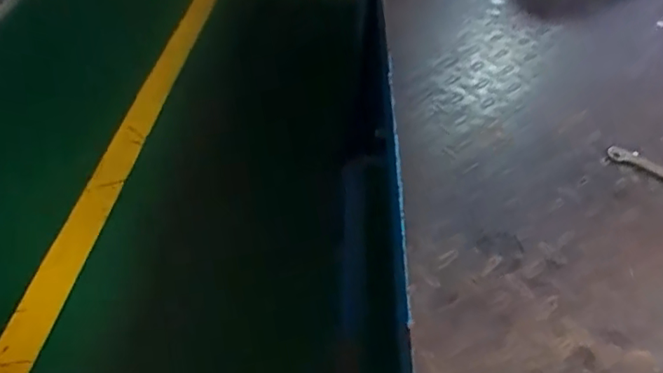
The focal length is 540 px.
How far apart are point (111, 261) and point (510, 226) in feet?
2.000

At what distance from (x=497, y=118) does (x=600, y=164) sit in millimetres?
121

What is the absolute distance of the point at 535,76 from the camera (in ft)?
2.334

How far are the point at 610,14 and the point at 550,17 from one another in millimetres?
113

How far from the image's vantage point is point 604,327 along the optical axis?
0.424 meters

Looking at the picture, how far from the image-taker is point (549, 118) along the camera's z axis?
0.633 metres

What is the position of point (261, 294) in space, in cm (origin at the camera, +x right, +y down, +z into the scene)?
(-11.7, 17.8, 88.6)

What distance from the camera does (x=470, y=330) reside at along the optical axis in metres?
0.409

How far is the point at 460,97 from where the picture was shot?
25.50 inches

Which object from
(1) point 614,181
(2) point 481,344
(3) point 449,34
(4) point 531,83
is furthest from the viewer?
(3) point 449,34

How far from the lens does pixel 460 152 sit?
0.585 metres

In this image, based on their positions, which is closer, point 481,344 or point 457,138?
point 481,344

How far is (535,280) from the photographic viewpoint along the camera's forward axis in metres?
0.454

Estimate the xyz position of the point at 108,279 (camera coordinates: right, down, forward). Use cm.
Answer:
(-35.0, 14.6, 84.0)

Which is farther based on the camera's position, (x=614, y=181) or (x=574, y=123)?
(x=574, y=123)

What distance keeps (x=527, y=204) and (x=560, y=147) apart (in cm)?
10.7

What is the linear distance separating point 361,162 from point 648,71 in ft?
2.015

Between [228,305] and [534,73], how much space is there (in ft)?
1.894

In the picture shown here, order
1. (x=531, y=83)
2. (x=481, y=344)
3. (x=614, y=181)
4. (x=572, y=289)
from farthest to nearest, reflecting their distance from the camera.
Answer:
(x=531, y=83)
(x=614, y=181)
(x=572, y=289)
(x=481, y=344)

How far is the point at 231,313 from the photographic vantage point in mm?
885

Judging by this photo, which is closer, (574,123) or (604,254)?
(604,254)

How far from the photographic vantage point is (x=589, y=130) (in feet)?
2.009

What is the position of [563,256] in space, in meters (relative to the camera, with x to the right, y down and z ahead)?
(0.207, 0.062, 0.478)
